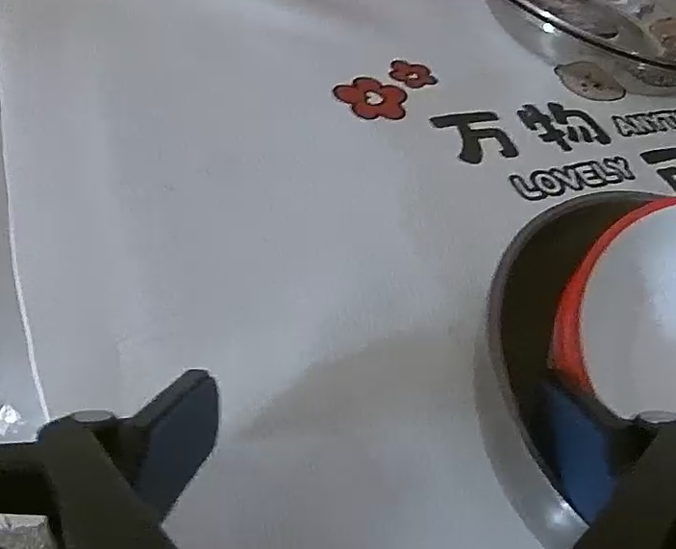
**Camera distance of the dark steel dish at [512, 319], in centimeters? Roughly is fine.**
The depth is 16 centimeters.

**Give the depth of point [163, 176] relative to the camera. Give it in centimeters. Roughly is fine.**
25 centimeters from the camera.

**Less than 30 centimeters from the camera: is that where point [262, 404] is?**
yep

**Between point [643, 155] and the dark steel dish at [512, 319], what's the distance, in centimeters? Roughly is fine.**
Best guess: 19 centimeters.

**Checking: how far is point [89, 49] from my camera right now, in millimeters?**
Around 289 millimeters.

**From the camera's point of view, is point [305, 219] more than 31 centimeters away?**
nope

